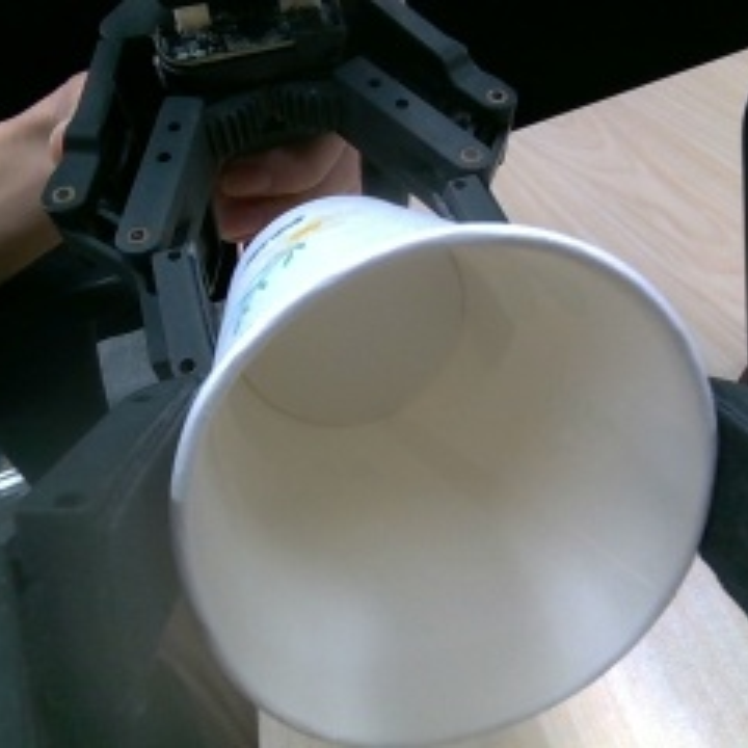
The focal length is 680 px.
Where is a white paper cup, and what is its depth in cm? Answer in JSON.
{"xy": [444, 475], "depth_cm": 13.3}
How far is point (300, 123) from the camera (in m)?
0.18
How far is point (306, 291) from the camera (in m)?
0.07
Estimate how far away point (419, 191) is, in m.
0.17
